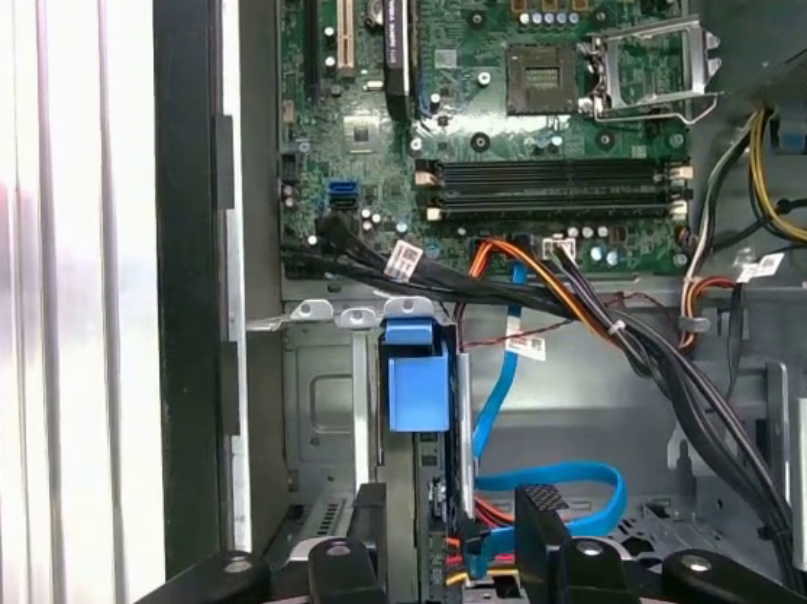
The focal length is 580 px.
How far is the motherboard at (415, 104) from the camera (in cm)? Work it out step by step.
Physical size ~ 21.9 cm
Edges: (281, 104), (655, 104)
Apparent size = 655 - 281 = 374 px
Distance = focal length * physical size / apparent size = 580 * 21.9 / 374 = 34.0 cm
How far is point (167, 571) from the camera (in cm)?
18.6
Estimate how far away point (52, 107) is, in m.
0.366
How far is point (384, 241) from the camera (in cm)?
34.3
